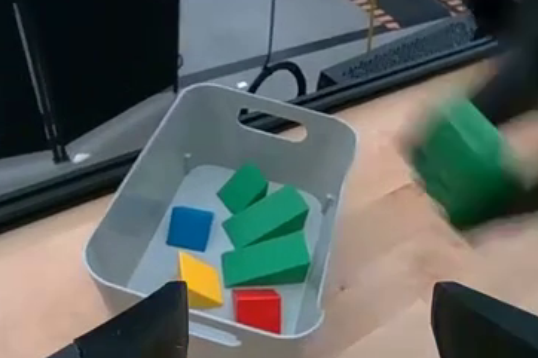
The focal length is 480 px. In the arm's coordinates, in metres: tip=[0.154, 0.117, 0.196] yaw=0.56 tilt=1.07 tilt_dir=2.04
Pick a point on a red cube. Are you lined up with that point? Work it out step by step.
Red cube: pixel (257, 312)
Going straight down, the gripper lands: below the picture
Gap right in the picture ≈ 0.019 m
Gap up in the picture ≈ 0.115 m
Picture right, in the arm's axes = (cos(yaw), sin(yaw)) = (cos(0.56), sin(0.56)) = (0.847, 0.531)
Picture up, in the arm's axes = (-sin(yaw), cos(yaw)) = (-0.531, 0.847)
Move = gap right · picture right + gap up · picture up = 0.019 · (0.847, 0.531) + 0.115 · (-0.531, 0.847) = (-0.045, 0.107) m
New position = tip + move = (0.154, 0.117) + (-0.045, 0.107) = (0.109, 0.224) m
Distance to move = √((-0.045)² + 0.107²) = 0.116 m
Lined up (within 0.02 m)? 0.116 ≥ 0.02, so no
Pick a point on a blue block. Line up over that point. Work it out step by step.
Blue block: pixel (189, 229)
Going straight down, the gripper lands: below the picture
Gap right in the picture ≈ -0.035 m
Gap up in the picture ≈ 0.186 m
Picture right, in the arm's axes = (cos(yaw), sin(yaw)) = (cos(0.56), sin(0.56)) = (0.847, 0.531)
Picture up, in the arm's axes = (-sin(yaw), cos(yaw)) = (-0.531, 0.847)
Move = gap right · picture right + gap up · picture up = -0.035 · (0.847, 0.531) + 0.186 · (-0.531, 0.847) = (-0.128, 0.139) m
New position = tip + move = (0.154, 0.117) + (-0.128, 0.139) = (0.026, 0.256) m
Distance to move = √((-0.128)² + 0.139²) = 0.189 m
Lined up before moving (within 0.02 m)? 0.189 ≥ 0.02, so no
